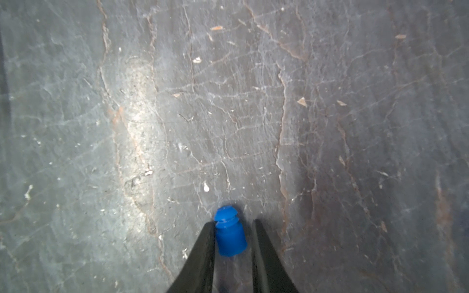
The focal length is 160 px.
claw tip to the blue stopper at (228, 232) distance - 0.5cm.
